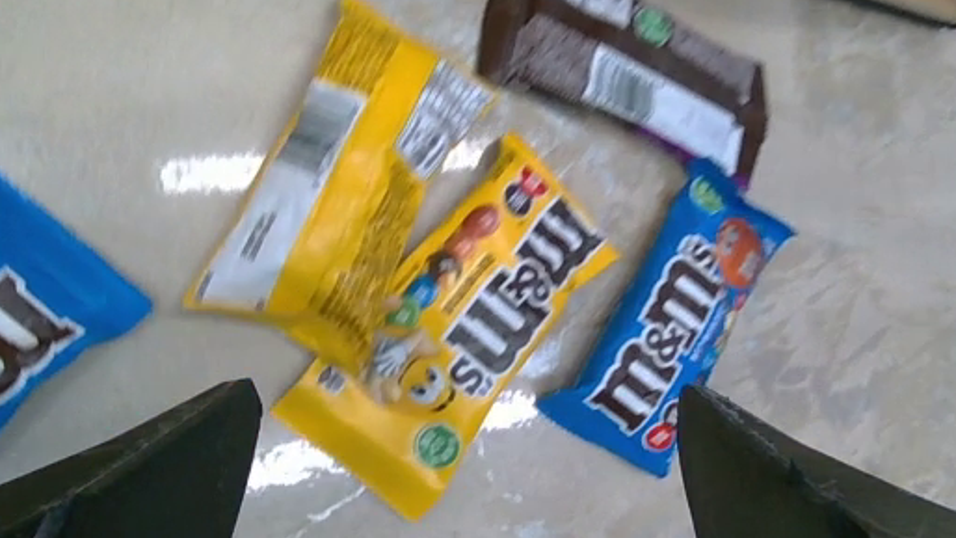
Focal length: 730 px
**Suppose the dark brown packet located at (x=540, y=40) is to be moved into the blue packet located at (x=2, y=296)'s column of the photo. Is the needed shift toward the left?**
yes

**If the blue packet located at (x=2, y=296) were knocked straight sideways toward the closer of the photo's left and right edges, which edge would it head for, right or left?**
left

